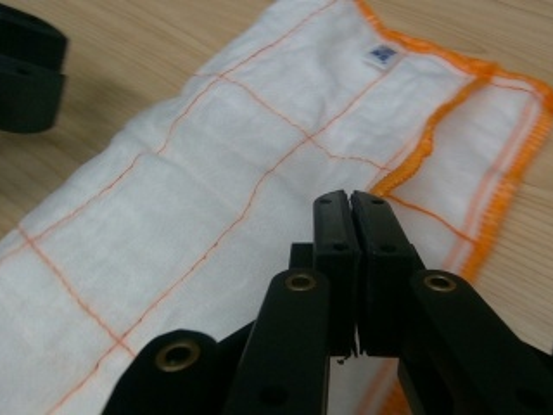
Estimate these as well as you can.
The camera depth at the spot at (189, 319) is 12.2 centimetres.
The cloth at (204, 173) has a depth from the camera of 16.4 centimetres.
The distance from the camera to the spot at (332, 83) is 18.8 centimetres.
The distance between the lens and the spot at (498, 286) is 12.7 centimetres.
A string stretched from the cloth at (204, 173) to the spot at (381, 396) would measure 11.0 centimetres.
The distance from the camera to the spot at (381, 396) is 9.5 centimetres.
Taking depth into account, the spot at (137, 268) and the spot at (498, 286) are 13.2 centimetres apart.
